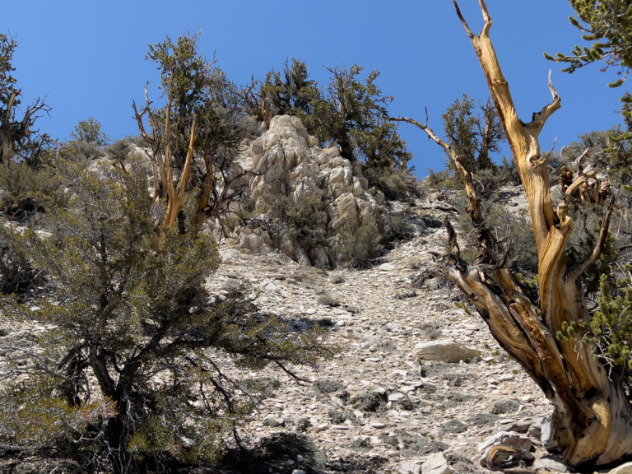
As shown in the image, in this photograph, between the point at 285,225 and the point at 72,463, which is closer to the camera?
the point at 72,463

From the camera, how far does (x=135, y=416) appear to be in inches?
220

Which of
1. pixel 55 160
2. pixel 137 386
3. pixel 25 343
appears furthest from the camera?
pixel 55 160

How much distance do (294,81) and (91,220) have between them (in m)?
20.9

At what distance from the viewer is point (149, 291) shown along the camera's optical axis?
630 cm

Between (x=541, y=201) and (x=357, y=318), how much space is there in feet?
21.9

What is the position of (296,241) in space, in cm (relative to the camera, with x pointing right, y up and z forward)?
(-66, -15, 1724)

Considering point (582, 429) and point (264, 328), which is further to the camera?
point (264, 328)

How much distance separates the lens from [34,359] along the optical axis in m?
5.90

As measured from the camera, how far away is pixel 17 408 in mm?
5473

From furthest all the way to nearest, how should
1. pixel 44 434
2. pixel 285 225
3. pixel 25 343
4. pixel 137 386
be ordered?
pixel 285 225, pixel 25 343, pixel 137 386, pixel 44 434

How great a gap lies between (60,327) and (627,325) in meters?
6.10

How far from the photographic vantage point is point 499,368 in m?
9.18

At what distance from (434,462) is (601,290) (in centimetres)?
252

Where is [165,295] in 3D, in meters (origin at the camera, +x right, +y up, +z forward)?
(-1.89, -0.74, 6.44)

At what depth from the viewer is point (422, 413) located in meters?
7.97

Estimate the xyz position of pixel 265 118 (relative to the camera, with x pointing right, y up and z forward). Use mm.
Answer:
(-2463, 5748, 24952)

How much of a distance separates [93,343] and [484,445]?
466 cm

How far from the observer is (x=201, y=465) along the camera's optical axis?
6.29 meters

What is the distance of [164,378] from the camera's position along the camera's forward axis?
772 centimetres

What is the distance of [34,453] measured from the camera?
5266 millimetres

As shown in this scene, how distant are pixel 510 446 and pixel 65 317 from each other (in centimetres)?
517
